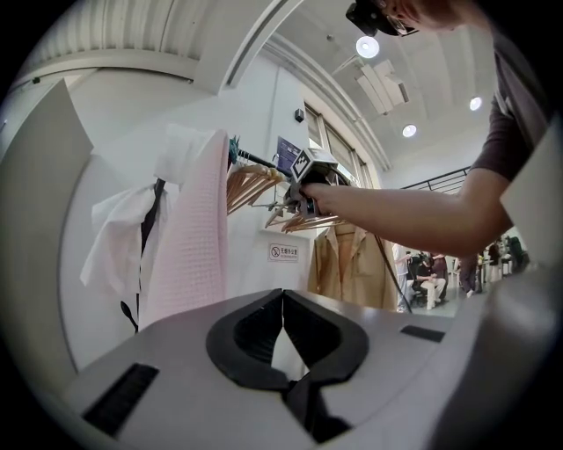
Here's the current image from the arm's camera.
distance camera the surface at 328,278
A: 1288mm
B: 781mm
B
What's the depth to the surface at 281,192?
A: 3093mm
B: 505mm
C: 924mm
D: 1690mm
C
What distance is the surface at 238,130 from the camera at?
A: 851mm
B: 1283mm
A
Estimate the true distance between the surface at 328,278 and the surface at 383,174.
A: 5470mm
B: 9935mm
A
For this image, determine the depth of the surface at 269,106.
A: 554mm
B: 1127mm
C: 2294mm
B
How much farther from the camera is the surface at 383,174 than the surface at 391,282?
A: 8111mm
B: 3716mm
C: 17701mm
B
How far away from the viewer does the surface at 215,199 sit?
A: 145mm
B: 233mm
A
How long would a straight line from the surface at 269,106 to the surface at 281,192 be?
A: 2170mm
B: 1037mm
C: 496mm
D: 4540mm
B
